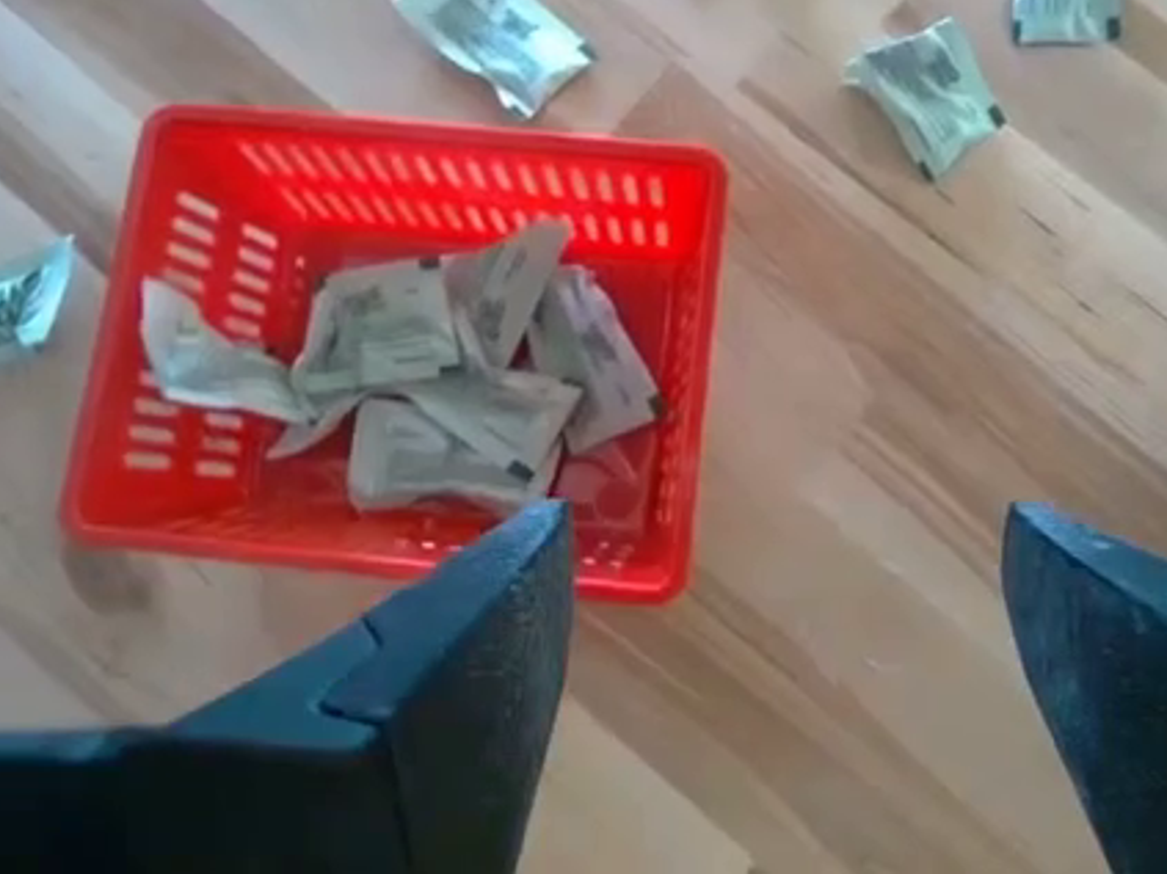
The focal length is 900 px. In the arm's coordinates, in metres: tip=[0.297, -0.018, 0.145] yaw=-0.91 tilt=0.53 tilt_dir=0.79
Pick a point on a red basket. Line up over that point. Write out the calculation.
Red basket: at (280, 197)
Where the gripper would land: (793, 536)
Error right in the picture ≈ -0.151 m
Error up in the picture ≈ 0.099 m
Picture right, in the arm's axes = (cos(yaw), sin(yaw)) = (cos(-0.91), sin(-0.91)) = (0.614, -0.790)
Picture up, in the arm's axes = (-sin(yaw), cos(yaw)) = (0.790, 0.614)
Move = error right × picture right + error up × picture up = -0.151 × (0.614, -0.790) + 0.099 × (0.790, 0.614) = (-0.015, 0.180) m
New position = tip + move = (0.297, -0.018) + (-0.015, 0.180) = (0.282, 0.162) m
Distance to move = √((-0.015)² + 0.180²) = 0.181 m
Lined up before moving (within 0.02 m)? 0.181 ≥ 0.02, so no
